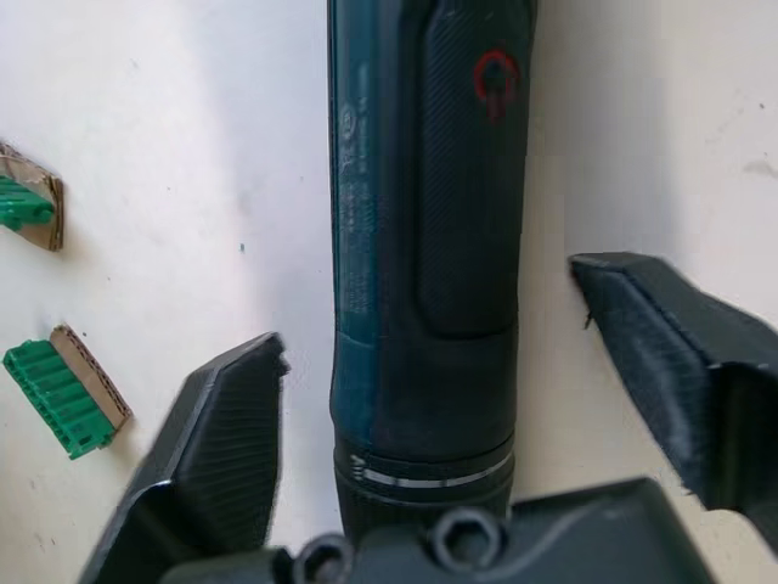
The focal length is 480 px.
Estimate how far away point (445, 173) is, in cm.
7.8
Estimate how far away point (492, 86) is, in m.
0.076
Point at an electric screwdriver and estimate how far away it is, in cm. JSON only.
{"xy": [430, 73], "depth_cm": 7.4}
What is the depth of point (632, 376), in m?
0.080
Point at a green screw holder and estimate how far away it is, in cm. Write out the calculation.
Location: (52, 388)
Edges: (22, 345), (95, 448)
Apparent span = sqrt((95 - 22)^2 + (448 - 345)^2) = 126 px
Actual span: about 5.0 cm
Depth = focal length * actual span / apparent span = 480 * 5.0 / 126 = 19.0 cm
